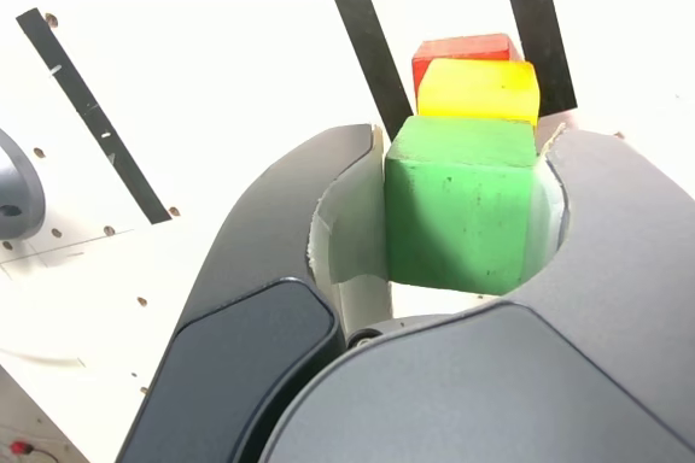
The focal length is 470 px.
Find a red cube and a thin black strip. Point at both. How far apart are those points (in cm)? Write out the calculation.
Red cube: at (497, 47), depth ≈ 19.5 cm
Thin black strip: at (33, 23), depth ≈ 27.6 cm
Difference across the image ≈ 25.8 cm
Depth difference = 27.6 - 19.5 = 8.1 cm
Straight-line distance = √(difference across the image² + depth difference²) = √(25.8² + 8.1²) = 27.0 cm
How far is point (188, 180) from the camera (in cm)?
30.4
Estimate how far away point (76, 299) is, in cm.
39.0
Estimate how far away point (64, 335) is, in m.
0.418
